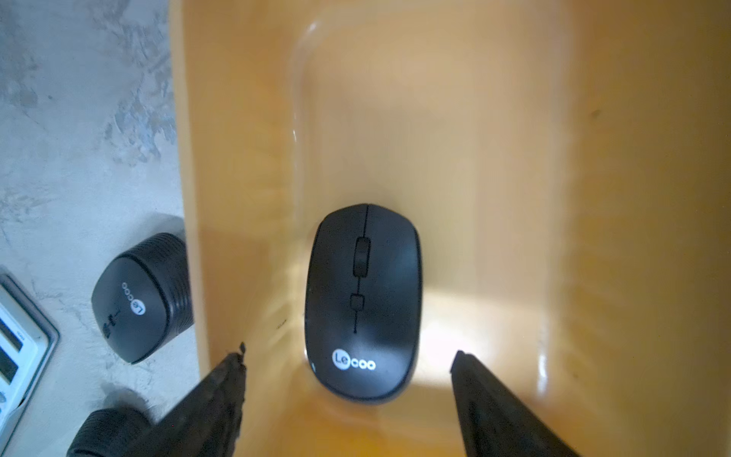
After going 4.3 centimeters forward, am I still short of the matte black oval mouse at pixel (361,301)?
nope

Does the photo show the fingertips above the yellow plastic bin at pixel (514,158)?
nope

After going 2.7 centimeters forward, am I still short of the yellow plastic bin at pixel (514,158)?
yep

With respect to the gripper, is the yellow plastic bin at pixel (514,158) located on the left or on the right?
right

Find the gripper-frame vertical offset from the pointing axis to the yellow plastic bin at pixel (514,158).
5.9 centimeters up

